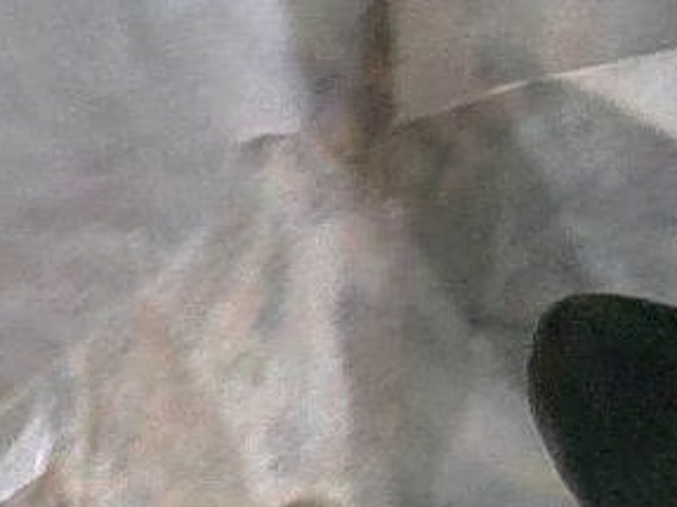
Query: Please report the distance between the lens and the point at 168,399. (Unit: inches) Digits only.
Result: 24.8
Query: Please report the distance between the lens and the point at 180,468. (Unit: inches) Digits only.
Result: 24.8
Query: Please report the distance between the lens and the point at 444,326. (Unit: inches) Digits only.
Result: 25.4
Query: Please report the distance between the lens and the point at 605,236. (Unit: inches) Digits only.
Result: 25.8
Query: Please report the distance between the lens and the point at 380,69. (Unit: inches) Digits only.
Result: 25.7
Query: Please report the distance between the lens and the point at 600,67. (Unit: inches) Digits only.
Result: 26.1
